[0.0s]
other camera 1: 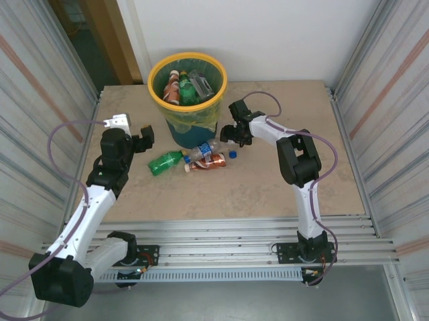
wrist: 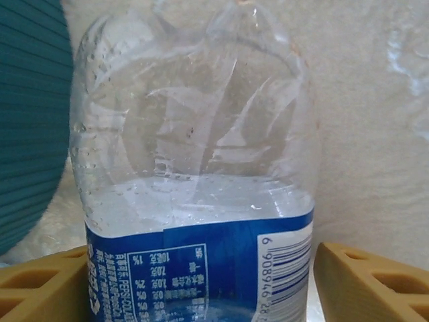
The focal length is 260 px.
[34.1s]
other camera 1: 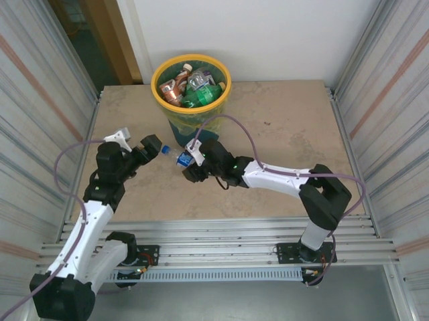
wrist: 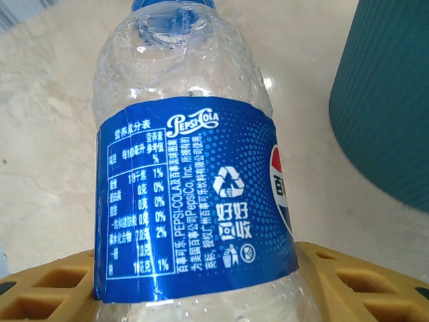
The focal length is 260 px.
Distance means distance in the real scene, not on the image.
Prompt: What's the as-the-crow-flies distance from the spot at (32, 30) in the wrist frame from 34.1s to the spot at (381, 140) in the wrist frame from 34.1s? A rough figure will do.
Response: Approximately 18 inches.

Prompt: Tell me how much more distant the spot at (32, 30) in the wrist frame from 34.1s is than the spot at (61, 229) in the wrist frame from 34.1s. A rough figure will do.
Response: Approximately 5 inches.

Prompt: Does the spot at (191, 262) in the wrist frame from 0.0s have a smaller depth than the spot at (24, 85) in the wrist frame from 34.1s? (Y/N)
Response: Y.

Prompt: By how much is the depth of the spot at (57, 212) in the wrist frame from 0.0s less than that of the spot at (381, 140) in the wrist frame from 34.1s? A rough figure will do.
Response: 3 inches.

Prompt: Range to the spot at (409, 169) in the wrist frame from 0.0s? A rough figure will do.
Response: Approximately 3 inches.

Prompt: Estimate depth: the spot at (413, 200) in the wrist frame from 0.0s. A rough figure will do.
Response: Approximately 3 inches.

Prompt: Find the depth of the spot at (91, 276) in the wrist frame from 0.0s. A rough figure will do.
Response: Approximately 3 inches.

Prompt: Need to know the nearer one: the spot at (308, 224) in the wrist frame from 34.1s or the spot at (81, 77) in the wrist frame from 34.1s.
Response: The spot at (308, 224) in the wrist frame from 34.1s.

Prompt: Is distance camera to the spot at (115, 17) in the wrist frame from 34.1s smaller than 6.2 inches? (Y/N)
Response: N.

